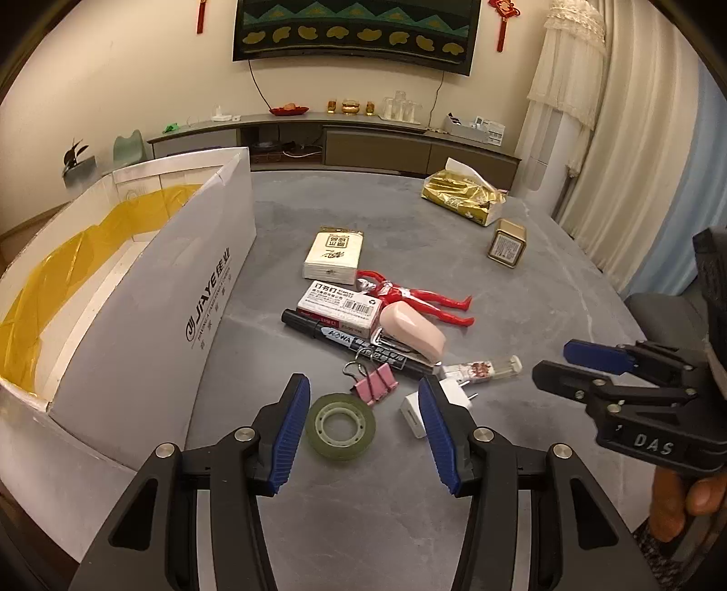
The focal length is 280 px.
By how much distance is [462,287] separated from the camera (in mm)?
306

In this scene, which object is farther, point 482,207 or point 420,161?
point 420,161

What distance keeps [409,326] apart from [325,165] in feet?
4.727

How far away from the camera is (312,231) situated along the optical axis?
0.358 meters

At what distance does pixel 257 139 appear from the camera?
1478mm

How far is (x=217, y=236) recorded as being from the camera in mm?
206

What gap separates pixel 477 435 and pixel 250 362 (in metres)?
0.188

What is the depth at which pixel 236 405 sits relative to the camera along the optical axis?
18.4 cm

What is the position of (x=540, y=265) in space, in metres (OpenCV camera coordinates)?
(0.275, -0.066, 0.369)

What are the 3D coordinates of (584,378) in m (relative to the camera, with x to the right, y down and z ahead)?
(0.121, 0.038, 0.114)

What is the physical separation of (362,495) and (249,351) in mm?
144

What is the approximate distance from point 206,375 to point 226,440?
155 mm

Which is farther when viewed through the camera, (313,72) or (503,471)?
(313,72)

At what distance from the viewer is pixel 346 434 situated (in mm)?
180

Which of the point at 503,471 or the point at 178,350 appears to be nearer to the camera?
the point at 503,471

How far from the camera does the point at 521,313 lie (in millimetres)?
285

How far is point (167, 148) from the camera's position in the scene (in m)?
1.162

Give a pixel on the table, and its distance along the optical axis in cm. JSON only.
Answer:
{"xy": [523, 282], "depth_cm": 33.0}
